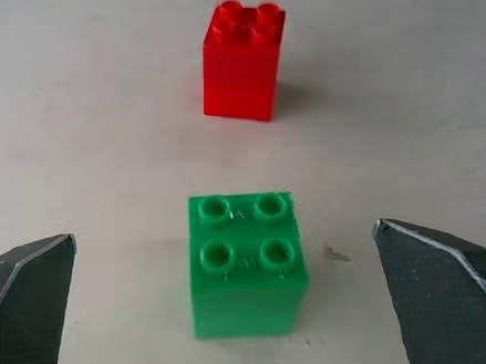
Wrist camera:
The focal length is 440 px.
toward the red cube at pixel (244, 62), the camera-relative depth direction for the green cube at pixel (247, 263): farther
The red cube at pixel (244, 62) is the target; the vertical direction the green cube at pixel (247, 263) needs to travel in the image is up.
